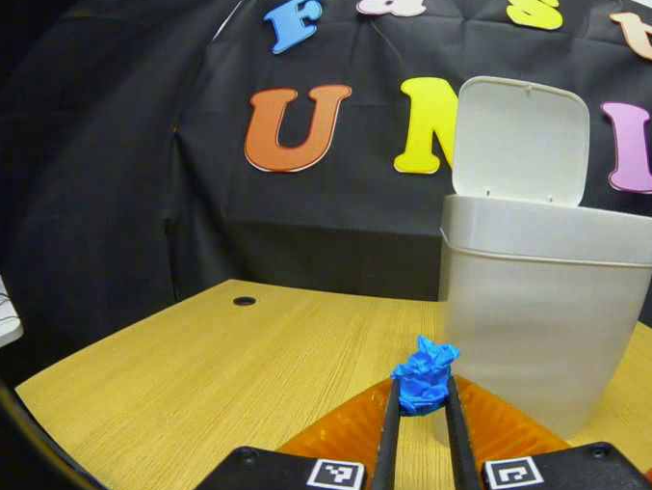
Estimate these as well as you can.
Input: Do you think the point at [359, 120] or the point at [218, 263] is closer to the camera?
Output: The point at [359, 120]
Input: So how much further back is the point at [165, 322] than the point at [539, 467], then (m)? Round it.
Output: 0.47m
Input: How far away from the viewer does the point at [602, 361] sit (m)? Round it.
Output: 0.16m
Input: What depth does the camera see the point at [611, 225] at (m)? Round it.
Output: 0.14m
